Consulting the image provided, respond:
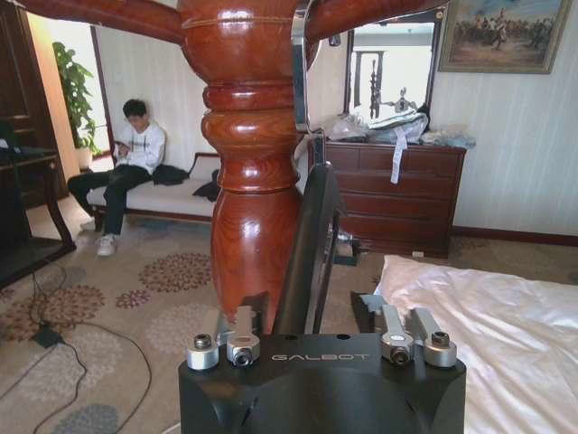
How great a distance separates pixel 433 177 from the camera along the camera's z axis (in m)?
2.718

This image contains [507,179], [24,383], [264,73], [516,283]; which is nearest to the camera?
[264,73]

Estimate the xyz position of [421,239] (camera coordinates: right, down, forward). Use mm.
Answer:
(1070, 146, 2914)

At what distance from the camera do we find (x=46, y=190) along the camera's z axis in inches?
106.06

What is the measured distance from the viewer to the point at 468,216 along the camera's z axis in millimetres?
3233

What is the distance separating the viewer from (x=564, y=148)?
288.0cm

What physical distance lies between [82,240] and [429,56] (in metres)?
3.312

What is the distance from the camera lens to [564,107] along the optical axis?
9.118 feet

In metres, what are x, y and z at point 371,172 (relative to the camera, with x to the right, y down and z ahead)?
(0.635, -0.385, 2.797)

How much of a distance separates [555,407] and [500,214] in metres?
2.699

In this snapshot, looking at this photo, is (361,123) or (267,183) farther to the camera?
(361,123)

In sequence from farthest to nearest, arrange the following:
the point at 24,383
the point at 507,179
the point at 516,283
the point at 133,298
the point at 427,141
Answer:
the point at 507,179, the point at 427,141, the point at 133,298, the point at 24,383, the point at 516,283

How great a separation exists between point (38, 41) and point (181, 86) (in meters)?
1.759

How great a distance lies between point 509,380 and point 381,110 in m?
2.528

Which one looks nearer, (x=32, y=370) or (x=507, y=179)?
(x=32, y=370)

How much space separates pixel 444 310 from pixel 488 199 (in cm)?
237.4

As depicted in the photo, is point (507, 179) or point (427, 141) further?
point (507, 179)

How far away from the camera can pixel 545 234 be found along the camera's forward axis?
3124 mm

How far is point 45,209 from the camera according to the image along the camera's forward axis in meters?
3.795

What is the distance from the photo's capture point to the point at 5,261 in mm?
2594

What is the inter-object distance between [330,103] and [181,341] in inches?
89.54

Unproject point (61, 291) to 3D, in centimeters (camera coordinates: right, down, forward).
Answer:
(-154.5, 47.4, 238.1)

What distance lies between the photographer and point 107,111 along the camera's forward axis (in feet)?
11.939
